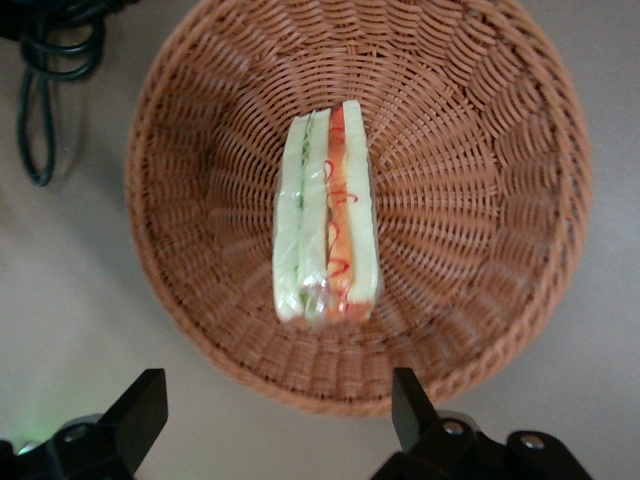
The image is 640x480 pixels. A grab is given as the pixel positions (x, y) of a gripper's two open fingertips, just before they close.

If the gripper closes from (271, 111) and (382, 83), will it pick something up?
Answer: No

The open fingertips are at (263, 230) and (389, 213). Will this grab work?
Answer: Yes

